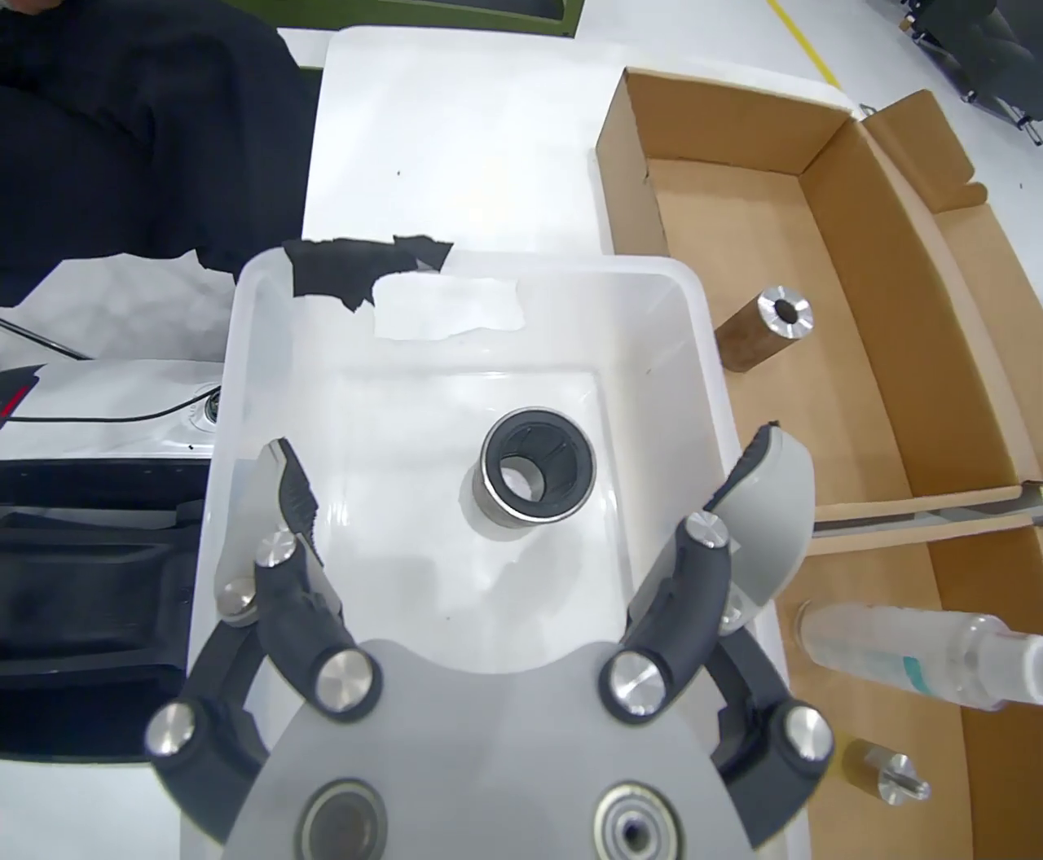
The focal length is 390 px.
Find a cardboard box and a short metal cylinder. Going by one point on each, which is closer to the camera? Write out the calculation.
Cardboard box: pixel (910, 389), depth: about 26.3 cm
Short metal cylinder: pixel (534, 473), depth: about 23.3 cm
Depths: 23.3 < 26.3
Closer: short metal cylinder
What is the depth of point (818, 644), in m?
0.206
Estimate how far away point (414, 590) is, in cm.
21.0
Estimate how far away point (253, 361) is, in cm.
15.0
